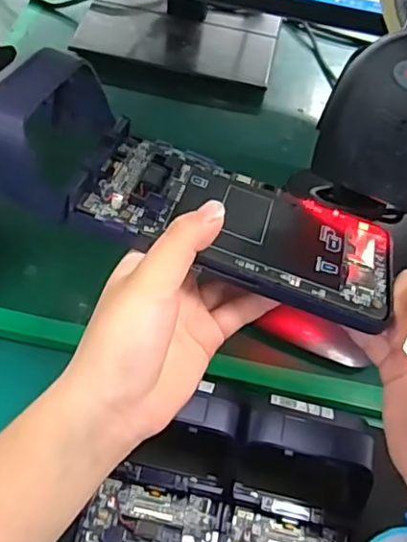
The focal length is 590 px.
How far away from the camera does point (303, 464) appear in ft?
1.361

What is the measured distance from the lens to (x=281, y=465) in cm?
41.1

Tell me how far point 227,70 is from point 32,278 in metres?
0.360

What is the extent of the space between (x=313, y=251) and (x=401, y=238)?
0.215 m

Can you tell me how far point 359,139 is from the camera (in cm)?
27.2

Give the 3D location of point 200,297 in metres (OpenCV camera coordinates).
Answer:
(-0.002, 0.014, 0.300)

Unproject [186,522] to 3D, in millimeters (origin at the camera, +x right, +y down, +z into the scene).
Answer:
(-10, 149, 354)

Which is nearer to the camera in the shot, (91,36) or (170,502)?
(170,502)

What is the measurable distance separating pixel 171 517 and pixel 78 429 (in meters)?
0.135

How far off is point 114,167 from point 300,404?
7.28 inches

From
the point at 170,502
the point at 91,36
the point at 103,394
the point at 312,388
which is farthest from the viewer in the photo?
the point at 91,36

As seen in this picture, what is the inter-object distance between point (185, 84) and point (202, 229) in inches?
17.13

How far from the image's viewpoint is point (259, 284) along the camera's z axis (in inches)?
10.78

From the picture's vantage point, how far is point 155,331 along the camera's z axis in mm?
252

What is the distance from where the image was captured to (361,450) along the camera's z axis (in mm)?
350

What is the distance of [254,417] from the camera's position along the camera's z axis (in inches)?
14.10

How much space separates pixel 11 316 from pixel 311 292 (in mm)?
256

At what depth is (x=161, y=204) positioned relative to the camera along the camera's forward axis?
0.946ft

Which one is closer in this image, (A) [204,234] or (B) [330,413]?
(A) [204,234]

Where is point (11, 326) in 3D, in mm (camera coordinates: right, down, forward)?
(-142, 41, 437)

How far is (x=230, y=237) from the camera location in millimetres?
288

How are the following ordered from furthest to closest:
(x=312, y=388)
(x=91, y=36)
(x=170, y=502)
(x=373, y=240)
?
(x=91, y=36), (x=312, y=388), (x=170, y=502), (x=373, y=240)

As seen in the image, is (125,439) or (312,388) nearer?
(125,439)
